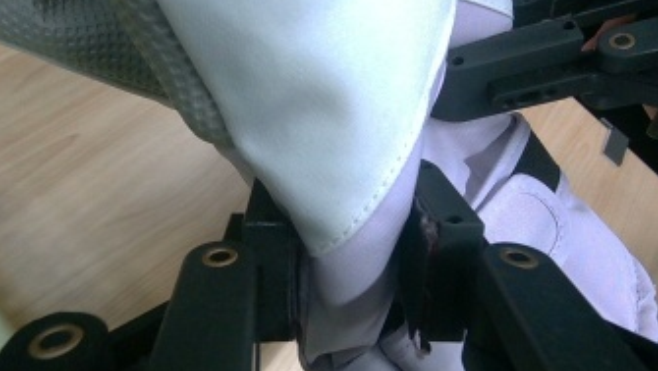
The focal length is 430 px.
* **depth diff the point at (138, 118) - the point at (382, 258):** 8 in.
* **depth diff the point at (560, 79) - the point at (289, 124):** 2 in.
* **depth diff the point at (36, 110) - the point at (250, 370):** 8 in.
* **d(the point at (36, 110), the point at (138, 118)):** 2 in.
* **distance from camera to the point at (293, 161):** 3 in.
